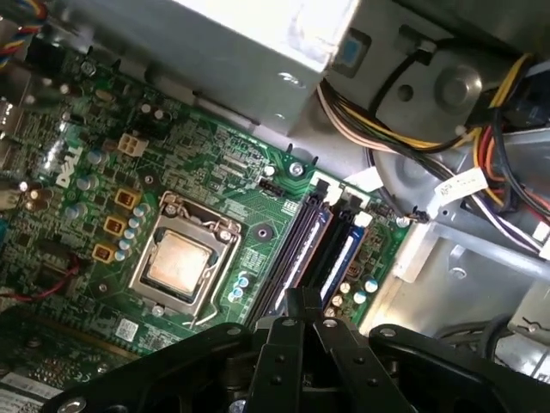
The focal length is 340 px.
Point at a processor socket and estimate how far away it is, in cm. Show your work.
Position in the image: (193, 241)
Edge pixels: (164, 307), (206, 208)
Size in pixels = sqrt((206 - 164)^2 + (307 - 208)^2) = 108 px
Physical size ≈ 6.7 cm
Distance from the camera = focal length * physical size / size in pixels = 340 * 6.7 / 108 = 21.1 cm
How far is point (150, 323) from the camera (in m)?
0.215
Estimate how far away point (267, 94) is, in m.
0.102
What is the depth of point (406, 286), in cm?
23.0
